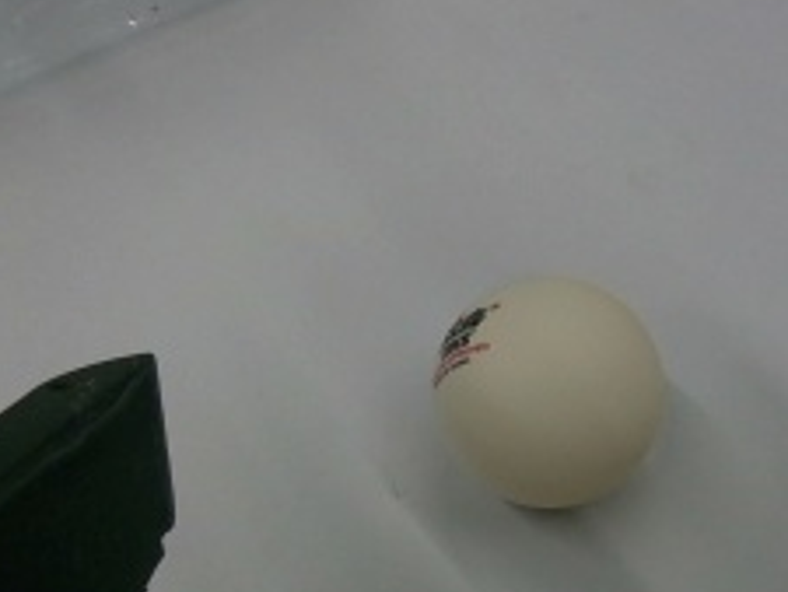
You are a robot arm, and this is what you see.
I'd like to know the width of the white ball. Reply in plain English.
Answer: The breadth of the white ball is about 0.036 m.
